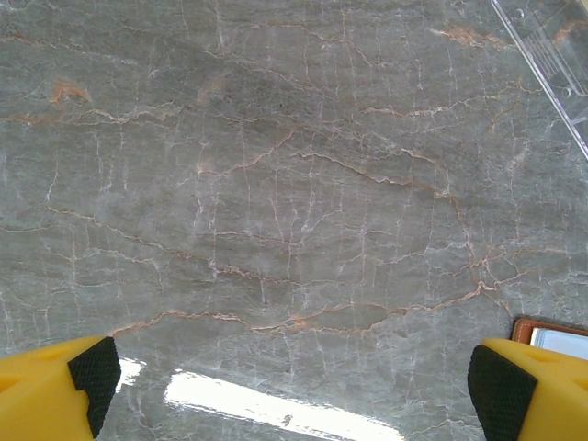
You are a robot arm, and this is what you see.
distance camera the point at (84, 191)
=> Estimated at 7.7 inches.
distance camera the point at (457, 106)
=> Estimated at 9.1 inches.
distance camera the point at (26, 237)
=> Estimated at 7.5 inches.
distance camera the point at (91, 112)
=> Estimated at 7.7 inches.
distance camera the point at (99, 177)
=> Estimated at 7.7 inches.
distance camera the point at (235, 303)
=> Estimated at 8.2 inches.
